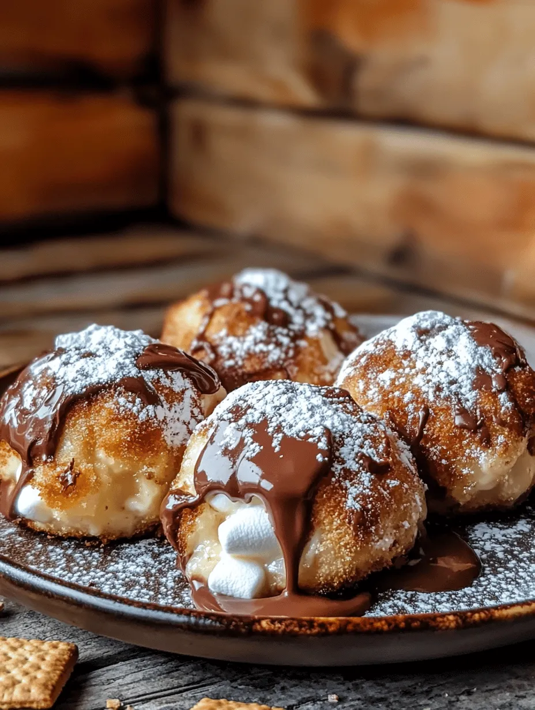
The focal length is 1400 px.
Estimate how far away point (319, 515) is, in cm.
34.4
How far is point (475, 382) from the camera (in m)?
0.390
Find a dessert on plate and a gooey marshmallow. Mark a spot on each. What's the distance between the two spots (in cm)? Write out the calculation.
Dessert on plate: pixel (291, 499), depth ≈ 34.0 cm
Gooey marshmallow: pixel (244, 551), depth ≈ 34.2 cm
Difference in the image plane ≈ 1.7 cm
Depth difference = 34.2 - 34.0 = 0.2 cm
Distance = √(difference in the image plane² + depth difference²) = √(1.7² + 0.2²) = 1.7 cm
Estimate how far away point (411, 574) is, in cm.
35.2
